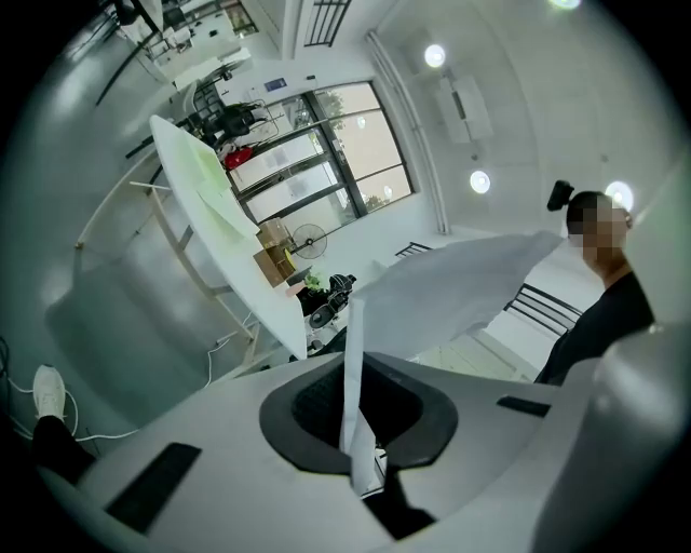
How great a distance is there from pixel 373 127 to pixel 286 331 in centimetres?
497.2

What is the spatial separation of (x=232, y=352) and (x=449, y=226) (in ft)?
18.168

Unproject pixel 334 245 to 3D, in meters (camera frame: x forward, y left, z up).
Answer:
(4.010, 0.352, 0.718)

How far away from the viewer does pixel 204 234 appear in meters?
0.398

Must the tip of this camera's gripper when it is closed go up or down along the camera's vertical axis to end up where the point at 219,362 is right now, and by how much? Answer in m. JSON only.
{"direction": "down", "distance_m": 0.574}

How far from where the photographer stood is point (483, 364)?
2.575m

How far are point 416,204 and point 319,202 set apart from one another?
8.874ft

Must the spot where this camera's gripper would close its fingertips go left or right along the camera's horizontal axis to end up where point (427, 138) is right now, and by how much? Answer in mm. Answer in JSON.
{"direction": "right", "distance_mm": 1934}

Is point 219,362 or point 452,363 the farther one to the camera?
point 452,363

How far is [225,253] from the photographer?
0.479 metres

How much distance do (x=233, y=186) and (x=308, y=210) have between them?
180.4cm

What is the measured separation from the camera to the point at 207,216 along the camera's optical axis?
455 mm

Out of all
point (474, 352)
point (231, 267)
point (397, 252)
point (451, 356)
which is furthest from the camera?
point (397, 252)

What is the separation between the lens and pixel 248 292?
0.518m

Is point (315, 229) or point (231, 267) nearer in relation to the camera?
point (231, 267)

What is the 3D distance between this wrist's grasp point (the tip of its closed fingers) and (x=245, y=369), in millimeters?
854

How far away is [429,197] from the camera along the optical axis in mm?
4268

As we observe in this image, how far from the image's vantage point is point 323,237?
3.605 m

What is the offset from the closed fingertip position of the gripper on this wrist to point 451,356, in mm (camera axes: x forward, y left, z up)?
(3226, -2508, -1957)

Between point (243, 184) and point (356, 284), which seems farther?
point (356, 284)

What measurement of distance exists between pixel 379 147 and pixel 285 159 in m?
2.425

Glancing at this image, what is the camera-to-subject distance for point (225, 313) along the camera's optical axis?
76.2cm

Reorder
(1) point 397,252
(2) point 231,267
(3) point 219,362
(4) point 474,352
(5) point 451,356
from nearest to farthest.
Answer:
1. (2) point 231,267
2. (3) point 219,362
3. (4) point 474,352
4. (5) point 451,356
5. (1) point 397,252

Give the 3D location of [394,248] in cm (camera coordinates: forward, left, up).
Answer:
(453.0, -132.1, 73.0)

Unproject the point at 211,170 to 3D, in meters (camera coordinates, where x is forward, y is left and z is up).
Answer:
(0.581, 0.678, 0.517)

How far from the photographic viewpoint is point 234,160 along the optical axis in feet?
7.811

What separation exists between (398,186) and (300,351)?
190.63 inches
